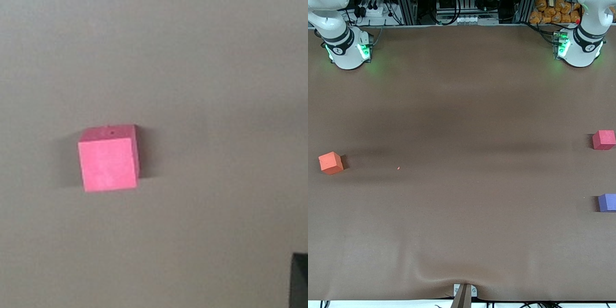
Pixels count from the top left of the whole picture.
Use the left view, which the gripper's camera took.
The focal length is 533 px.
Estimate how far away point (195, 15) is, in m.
0.62
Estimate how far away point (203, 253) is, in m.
0.67
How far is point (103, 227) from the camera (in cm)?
66.7
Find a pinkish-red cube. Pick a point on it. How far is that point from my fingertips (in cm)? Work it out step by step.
Where the fingertips would meet: at (135, 283), depth ≈ 16.4 cm
Pinkish-red cube: at (110, 158), depth ≈ 59.3 cm
Ahead = object depth - fingertip depth = 59.3 - 16.4 = 42.9 cm
Right of the fingertips ≈ -5.5 cm
Down from the fingertips ≈ 2.2 cm
Straight-line distance = √(ahead² + right² + down²) = √(42.9² + (-5.5)² + 2.2²) = 43.3 cm
